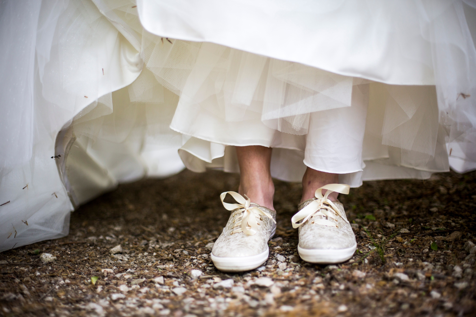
<question>How distant is the ribbon bow at 322,207 from the white lace sneaker at 244,235? Spell it out.</question>
<answer>fifteen centimetres</answer>
<question>Find the distance between the ribbon bow at 322,207 and the camera. Spell it out.</question>
<answer>sixty-five centimetres</answer>
<question>Please report the distance between the lens and the white rubber sole at 241,260. Spell it out.</question>
<answer>fifty-seven centimetres</answer>
<question>what depth is the white lace sneaker at 244,235 at
Spell it out.</question>
<answer>sixty-two centimetres</answer>
<question>So how far away from us is pixel 222,74 in this picture? Spell it out.</question>
<answer>sixty-four centimetres</answer>
<question>What's the z-distance of pixel 297,90 from the camera? Spell it out.</question>
<answer>sixty-one centimetres</answer>
<question>depth of pixel 253,236
Spell it out.</question>
<answer>sixty-two centimetres</answer>
<question>Straight-line distance, the white rubber sole at 241,260 to pixel 337,19? Spell it out.</question>
<answer>forty centimetres</answer>
